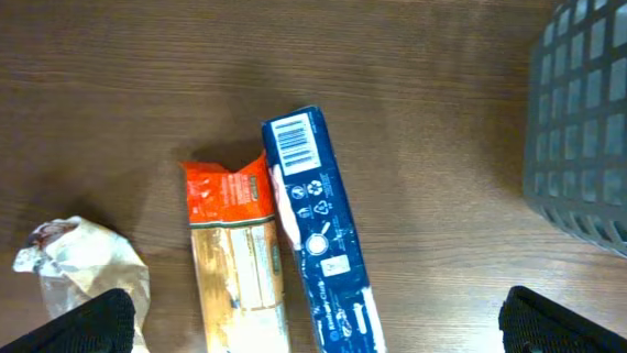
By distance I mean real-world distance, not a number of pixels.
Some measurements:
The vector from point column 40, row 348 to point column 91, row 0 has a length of 0.421m.
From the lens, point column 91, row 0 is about 0.378m away.
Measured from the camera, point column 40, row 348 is 0.062m away.
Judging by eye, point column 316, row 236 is 0.293m from the camera.
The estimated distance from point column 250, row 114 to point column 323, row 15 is 0.128m.
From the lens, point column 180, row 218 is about 0.372m away.
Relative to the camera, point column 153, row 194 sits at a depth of 0.373m.
